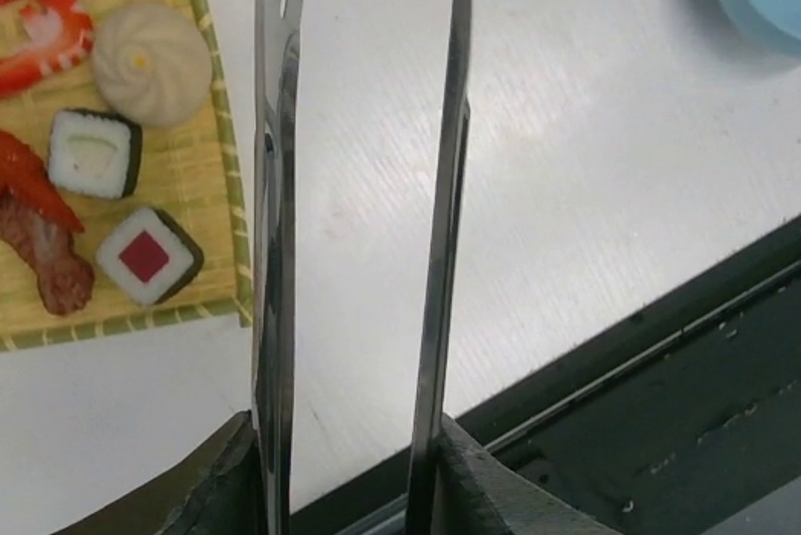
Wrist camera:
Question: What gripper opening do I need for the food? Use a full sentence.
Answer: A gripper closing on the food needs an opening of about 4.4 cm.

